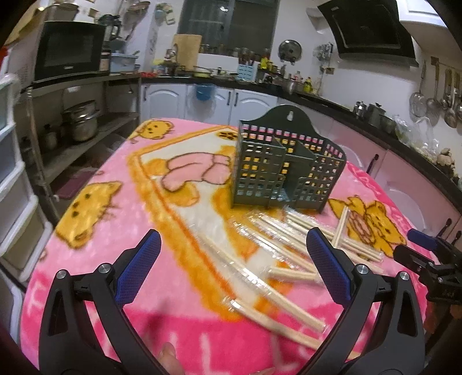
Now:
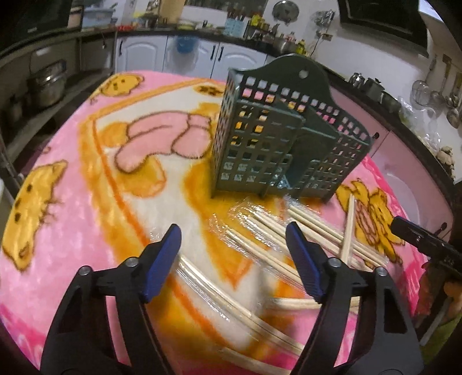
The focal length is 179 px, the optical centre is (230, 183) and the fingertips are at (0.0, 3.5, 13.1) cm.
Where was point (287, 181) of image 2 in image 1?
[285, 196]
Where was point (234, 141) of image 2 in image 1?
[243, 168]
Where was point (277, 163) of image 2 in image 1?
[274, 181]
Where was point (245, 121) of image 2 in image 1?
[249, 155]
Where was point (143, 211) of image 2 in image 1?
[184, 214]
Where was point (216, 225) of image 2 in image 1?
[234, 224]
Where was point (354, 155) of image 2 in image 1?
[335, 170]
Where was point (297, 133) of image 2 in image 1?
[283, 159]
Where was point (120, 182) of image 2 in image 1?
[166, 197]
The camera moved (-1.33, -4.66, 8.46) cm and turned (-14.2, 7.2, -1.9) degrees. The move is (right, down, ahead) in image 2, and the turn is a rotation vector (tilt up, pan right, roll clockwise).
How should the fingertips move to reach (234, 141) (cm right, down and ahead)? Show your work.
Same point in image 1: (243, 168)
Lens distortion: small
With the camera's turn undone = (243, 168) rotated by (14.2, -7.2, 1.9) degrees = (222, 121)
Parallax in y = 121 - 141 = -20 px
Pixels from centre = 121 - 183 = -62 px
Depth = (focal length × move down - pixels from centre × move ahead) / parallax = (179 × (-4.66) - (-62) × 8.46) / (-20) = (-834.14 - (-524.52)) / (-20) = -309.62 / (-20) = 15.5 cm
Right of the camera = (x - centre x) × depth / focal length = (234 - 230) × 15.5 / 179 = 0.3 cm
Down from the camera = (y - centre y) × depth / focal length = (141 - 183) × 15.5 / 179 = -3.6 cm
Offset = (right, down, depth) - fingertips = (0.3, -3.6, 15.5) - (0.0, 3.5, 13.1) = (0.3, -7.1, 2.4) cm
Between the fingers? no
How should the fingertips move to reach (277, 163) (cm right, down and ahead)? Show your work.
Same point in image 1: (274, 181)
Lens distortion: small
With the camera's turn undone = (274, 181) rotated by (14.2, -7.2, 1.9) degrees = (252, 137)
Parallax in y = 137 - 163 = -26 px
Pixels from centre = 137 - 183 = -46 px
Depth = (focal length × move down - pixels from centre × move ahead) / parallax = (179 × (-4.66) - (-46) × 8.46) / (-26) = (-834.14 - (-389.16)) / (-26) = -444.98 / (-26) = 17.1 cm
Right of the camera = (x - centre x) × depth / focal length = (277 - 230) × 17.1 / 179 = 4.5 cm
Down from the camera = (y - centre y) × depth / focal length = (163 - 183) × 17.1 / 179 = -1.9 cm
Offset = (right, down, depth) - fingertips = (4.5, -1.9, 17.1) - (0.0, 3.5, 13.1) = (4.5, -5.4, 4.0) cm
Between the fingers? no
